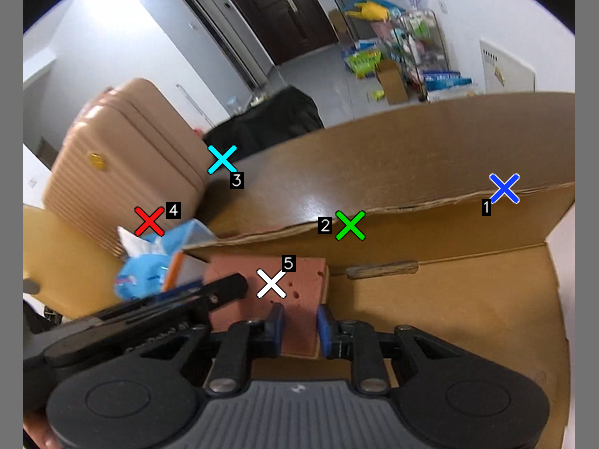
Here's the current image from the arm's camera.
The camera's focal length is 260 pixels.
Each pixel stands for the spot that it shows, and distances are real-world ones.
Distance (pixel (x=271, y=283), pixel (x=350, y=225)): 6.5 cm
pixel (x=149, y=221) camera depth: 31.3 cm
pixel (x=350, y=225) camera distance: 15.4 cm
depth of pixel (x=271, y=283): 17.3 cm
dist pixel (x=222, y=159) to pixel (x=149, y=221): 73.2 cm
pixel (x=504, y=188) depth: 17.2 cm
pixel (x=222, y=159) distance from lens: 96.0 cm
